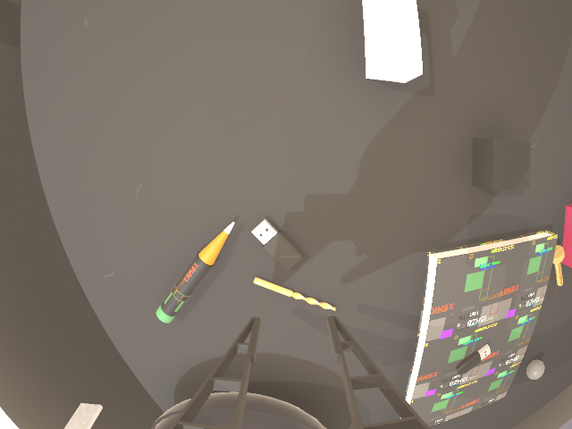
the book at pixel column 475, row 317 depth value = 18.9 centimetres.
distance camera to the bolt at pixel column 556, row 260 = 18.0 centimetres.
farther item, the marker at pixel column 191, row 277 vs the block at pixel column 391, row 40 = The marker.
